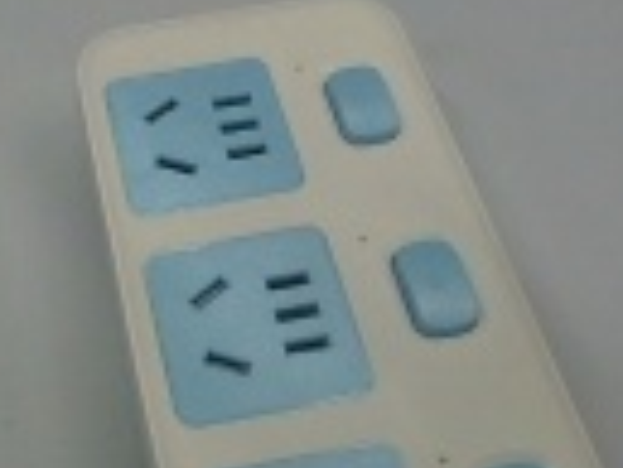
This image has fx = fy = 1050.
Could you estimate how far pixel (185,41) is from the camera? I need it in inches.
~8.6 in
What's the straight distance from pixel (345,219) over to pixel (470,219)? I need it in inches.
~0.9 in
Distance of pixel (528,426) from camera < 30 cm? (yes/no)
yes
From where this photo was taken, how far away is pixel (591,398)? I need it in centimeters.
~21.9 cm
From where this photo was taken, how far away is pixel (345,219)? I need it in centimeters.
~20.0 cm
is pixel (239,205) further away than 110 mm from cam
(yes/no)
yes
